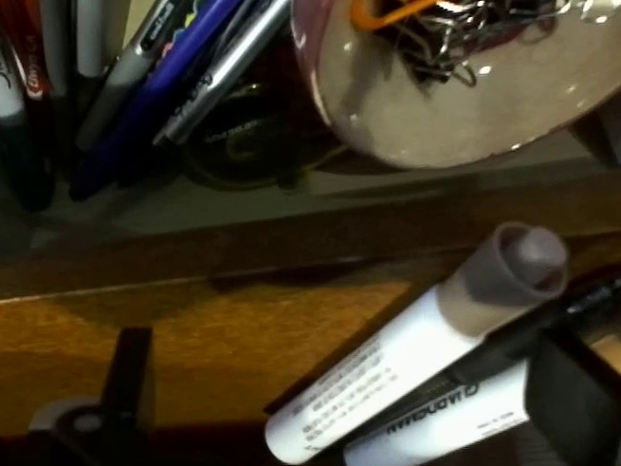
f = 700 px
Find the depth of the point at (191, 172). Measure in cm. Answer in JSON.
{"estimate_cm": 27.9}

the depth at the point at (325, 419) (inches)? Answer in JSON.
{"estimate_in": 7.7}

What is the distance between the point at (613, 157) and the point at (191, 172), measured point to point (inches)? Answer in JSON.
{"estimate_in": 6.0}

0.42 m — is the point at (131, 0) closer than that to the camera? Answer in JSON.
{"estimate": true}

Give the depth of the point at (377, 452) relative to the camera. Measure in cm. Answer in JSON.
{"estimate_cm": 22.3}

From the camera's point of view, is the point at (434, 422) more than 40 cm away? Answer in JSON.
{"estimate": false}

